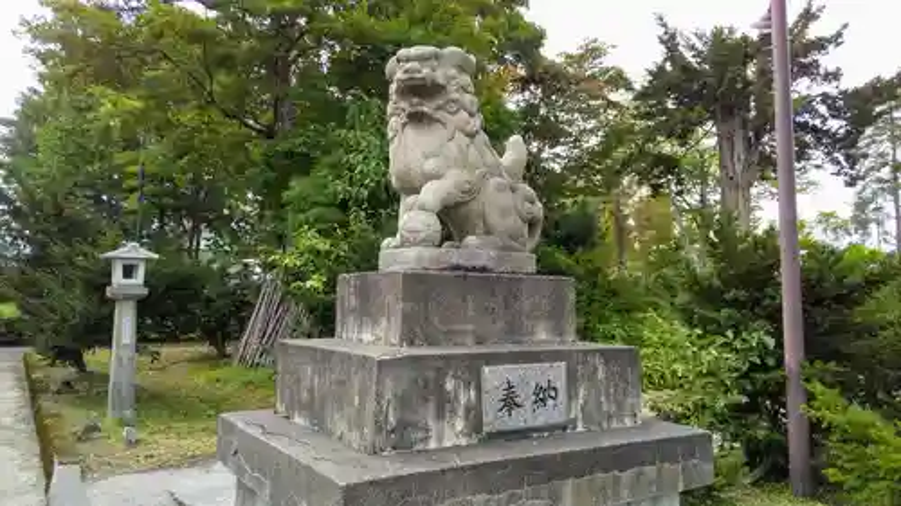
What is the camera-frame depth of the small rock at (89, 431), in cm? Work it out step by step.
Edges: (75, 435), (100, 426)
Real size parallel to the image plane ≈ 28.2 cm
Apparent size = √((100 - 75)² + (435 - 426)²) = 27 px
Focal length ≈ 620 px
Distance from the camera = focal length · real size / apparent size = 620 · 28.2 / 27 = 647.6 cm
